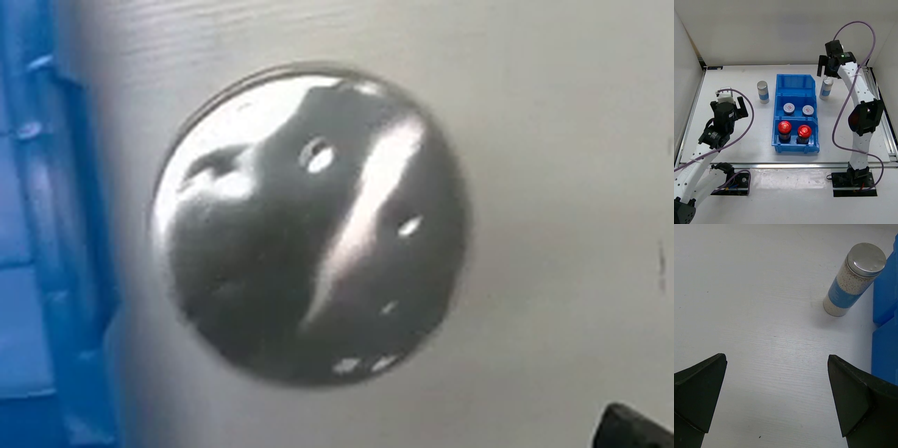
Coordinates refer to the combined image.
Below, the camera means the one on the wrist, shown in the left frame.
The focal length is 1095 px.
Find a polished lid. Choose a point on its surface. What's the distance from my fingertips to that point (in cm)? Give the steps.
Where the fingertips would meet: pixel (263, 427), depth ≈ 14.9 cm
Polished lid: pixel (310, 221), depth ≈ 33.9 cm
Ahead = object depth - fingertip depth = 33.9 - 14.9 = 19.0 cm
Right of the fingertips ≈ 0.6 cm
Down from the fingertips ≈ -4.3 cm
Straight-line distance = √(ahead² + right² + down²) = √(19.0² + 0.6² + (-4.3)²) = 19.5 cm
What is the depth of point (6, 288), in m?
0.339
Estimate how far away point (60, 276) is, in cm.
28.6
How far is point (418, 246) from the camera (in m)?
0.342
